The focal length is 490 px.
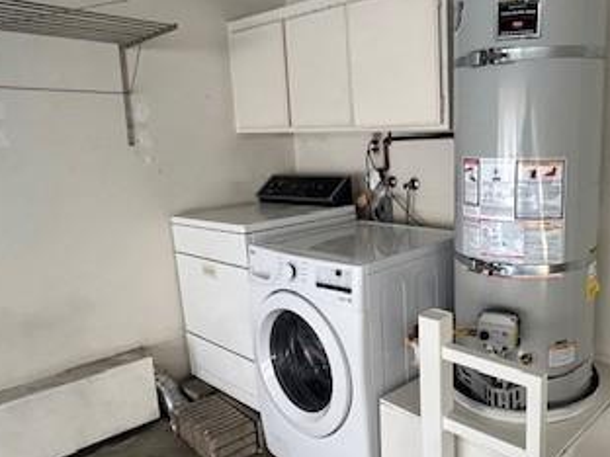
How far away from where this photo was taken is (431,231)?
212 centimetres

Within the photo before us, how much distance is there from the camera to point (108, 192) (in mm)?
2623

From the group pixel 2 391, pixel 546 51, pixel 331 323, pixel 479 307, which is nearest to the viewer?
pixel 546 51

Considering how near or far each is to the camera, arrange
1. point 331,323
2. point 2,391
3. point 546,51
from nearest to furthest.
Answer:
point 546,51, point 331,323, point 2,391

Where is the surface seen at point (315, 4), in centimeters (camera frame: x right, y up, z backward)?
(8, 102, -224)

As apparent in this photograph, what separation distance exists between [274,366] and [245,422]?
423 millimetres

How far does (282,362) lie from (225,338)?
0.49 meters

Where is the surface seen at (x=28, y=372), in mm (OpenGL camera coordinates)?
(-1135, -619, -2513)

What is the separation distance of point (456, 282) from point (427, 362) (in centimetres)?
34

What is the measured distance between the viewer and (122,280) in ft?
8.86

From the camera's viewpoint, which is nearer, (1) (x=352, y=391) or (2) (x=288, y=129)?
(1) (x=352, y=391)

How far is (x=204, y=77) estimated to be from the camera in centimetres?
282

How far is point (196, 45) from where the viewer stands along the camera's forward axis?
9.11ft

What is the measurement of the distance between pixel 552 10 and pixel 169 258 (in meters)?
2.22

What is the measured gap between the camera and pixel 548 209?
128 centimetres

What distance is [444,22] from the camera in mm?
1725

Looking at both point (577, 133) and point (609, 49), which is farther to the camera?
point (609, 49)

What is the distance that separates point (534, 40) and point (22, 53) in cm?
213

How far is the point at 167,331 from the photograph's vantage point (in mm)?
2851

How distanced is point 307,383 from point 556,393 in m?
1.01

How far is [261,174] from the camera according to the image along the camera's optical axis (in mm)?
3079

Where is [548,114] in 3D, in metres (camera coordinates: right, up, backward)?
(0.69, 0.33, -1.25)

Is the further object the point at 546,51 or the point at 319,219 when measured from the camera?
the point at 319,219
